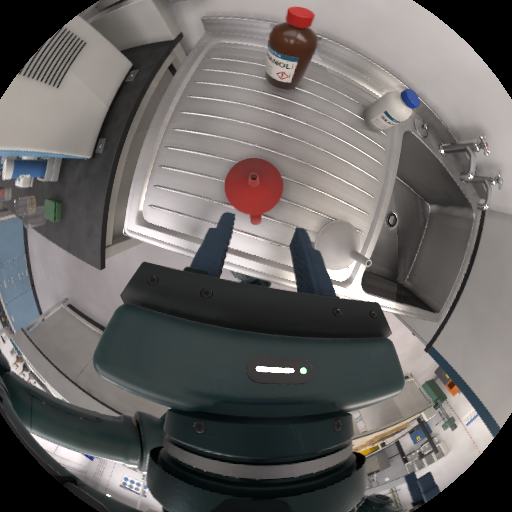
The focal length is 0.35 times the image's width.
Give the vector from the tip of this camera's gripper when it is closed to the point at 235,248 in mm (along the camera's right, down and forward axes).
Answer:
(-49, 6, 224)

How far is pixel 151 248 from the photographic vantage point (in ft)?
4.209

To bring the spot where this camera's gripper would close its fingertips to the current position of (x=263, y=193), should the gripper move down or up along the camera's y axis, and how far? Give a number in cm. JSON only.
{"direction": "up", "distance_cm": 8.4}

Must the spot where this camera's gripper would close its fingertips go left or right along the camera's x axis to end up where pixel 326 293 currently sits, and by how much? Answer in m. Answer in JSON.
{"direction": "right", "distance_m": 0.031}

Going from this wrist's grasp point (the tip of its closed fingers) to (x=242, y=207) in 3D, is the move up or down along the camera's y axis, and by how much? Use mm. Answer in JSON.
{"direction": "up", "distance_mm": 69}

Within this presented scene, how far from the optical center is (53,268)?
1.326 metres

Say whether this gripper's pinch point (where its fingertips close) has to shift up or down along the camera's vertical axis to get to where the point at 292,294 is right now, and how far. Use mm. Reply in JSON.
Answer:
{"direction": "down", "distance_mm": 37}

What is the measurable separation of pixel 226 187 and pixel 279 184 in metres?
0.101

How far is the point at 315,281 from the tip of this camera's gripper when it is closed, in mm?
70

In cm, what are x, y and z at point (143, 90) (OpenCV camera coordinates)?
(-28.6, -42.0, 25.5)

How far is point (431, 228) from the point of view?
59.8 cm

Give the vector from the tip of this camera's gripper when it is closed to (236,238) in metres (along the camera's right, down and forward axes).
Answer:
(-0.047, -0.014, 0.218)

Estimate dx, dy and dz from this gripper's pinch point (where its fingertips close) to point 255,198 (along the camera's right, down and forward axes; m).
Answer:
(-0.007, -0.077, 0.148)

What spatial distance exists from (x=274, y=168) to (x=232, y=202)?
0.344 feet

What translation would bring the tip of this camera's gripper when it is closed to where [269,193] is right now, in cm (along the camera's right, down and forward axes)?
(1.7, -8.8, 15.4)

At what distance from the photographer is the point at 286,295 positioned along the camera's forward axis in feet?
0.220

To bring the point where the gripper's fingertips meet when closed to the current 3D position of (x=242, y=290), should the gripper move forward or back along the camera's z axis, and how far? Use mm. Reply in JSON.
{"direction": "back", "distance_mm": 87}

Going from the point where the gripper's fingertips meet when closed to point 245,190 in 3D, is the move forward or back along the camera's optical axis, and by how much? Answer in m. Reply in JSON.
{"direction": "forward", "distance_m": 0.134}

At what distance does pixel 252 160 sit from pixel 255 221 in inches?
4.76

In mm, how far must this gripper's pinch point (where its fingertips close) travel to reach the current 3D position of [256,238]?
218
